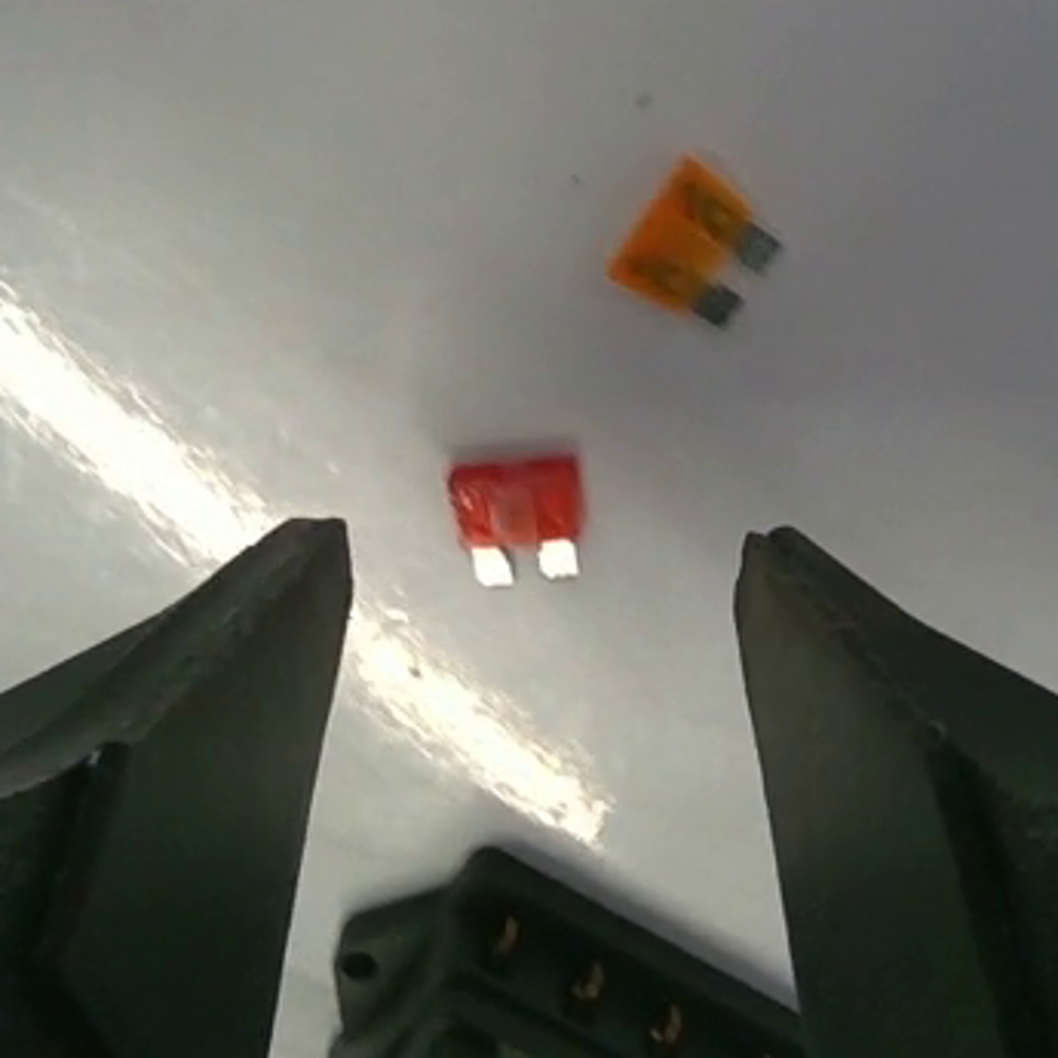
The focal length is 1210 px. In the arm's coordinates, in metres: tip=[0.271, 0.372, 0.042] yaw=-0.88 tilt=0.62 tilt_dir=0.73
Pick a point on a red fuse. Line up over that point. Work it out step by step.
Red fuse: at (525, 501)
Spot straight below the gripper: (531, 480)
Error right in the picture ≈ -0.001 m
Error up in the picture ≈ -0.003 m
Picture right, in the arm's axes = (cos(yaw), sin(yaw)) = (cos(-0.88), sin(-0.88)) = (0.637, -0.771)
Picture up, in the arm's axes = (-sin(yaw), cos(yaw)) = (0.771, 0.637)
Move = error right * picture right + error up * picture up = -0.001 * (0.637, -0.771) + (-0.003) * (0.771, 0.637) = (-0.003, -0.001) m
Goal = tip + move = (0.271, 0.372) + (-0.003, -0.001) = (0.268, 0.371) m
Length of the move = sqrt((-0.003)^2 + (-0.001)^2) = 0.003 m
Lined up before moving (within 0.02 m)? 0.003 < 0.02, so yes
